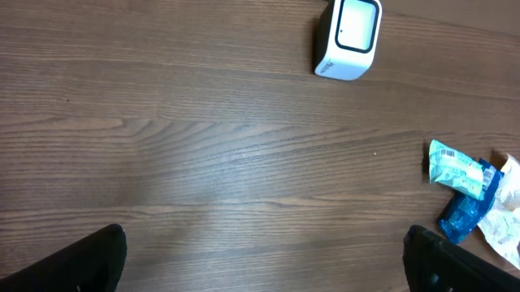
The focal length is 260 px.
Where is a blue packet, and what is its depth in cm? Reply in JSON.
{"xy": [468, 209], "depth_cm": 49.9}
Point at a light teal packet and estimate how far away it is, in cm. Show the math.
Pixel: (456, 170)
Endpoints: (429, 160), (483, 179)
Span in the image = √((483 − 429)² + (179 − 160)²) = 57 px
True span ≈ 11.4 cm
Depth = focal length × true span / span in the image = 260 × 11.4 / 57 = 52.0 cm
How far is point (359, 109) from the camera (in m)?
0.496
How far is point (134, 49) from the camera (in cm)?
39.7
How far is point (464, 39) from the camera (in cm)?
61.2
